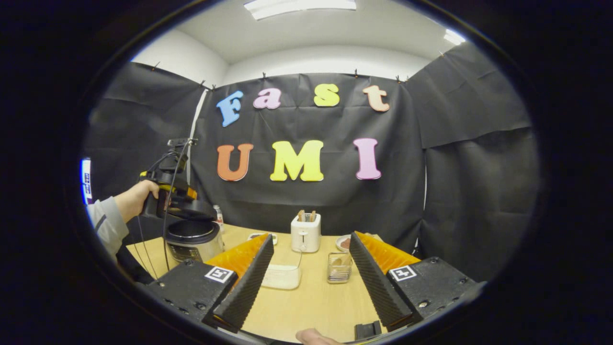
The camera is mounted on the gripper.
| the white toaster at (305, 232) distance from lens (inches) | 23.7 |
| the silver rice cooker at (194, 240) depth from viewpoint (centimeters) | 33.4 |
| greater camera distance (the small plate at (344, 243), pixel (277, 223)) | pixel (277, 223) |
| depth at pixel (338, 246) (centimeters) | 64.7 |
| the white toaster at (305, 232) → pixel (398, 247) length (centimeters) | 79.8 |
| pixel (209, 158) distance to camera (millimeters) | 1034 |
